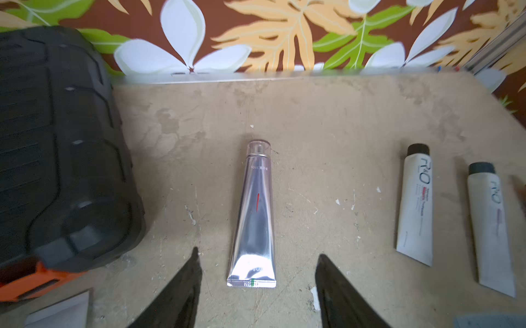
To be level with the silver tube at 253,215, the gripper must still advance 10.5 centimeters.
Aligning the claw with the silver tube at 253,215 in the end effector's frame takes 0.9 centimeters to the left and 6.4 centimeters down.
